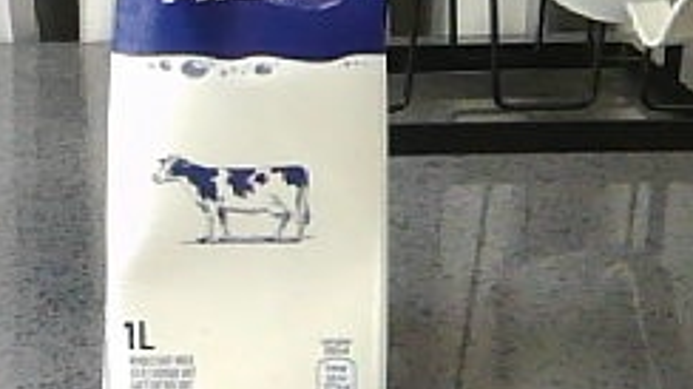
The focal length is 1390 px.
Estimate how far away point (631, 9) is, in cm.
56.9
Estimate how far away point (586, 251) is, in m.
0.484
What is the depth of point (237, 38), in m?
0.325
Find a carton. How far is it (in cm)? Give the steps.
Position in the image: (248, 32)
Edge pixels: (111, 38), (383, 42)
Size in pixels = sqrt((383 - 111)**2 + (42 - 38)**2) = 272 px
Physical size ~ 6.4 cm
Depth = focal length * physical size / size in pixels = 1390 * 6.4 / 272 = 32.7 cm
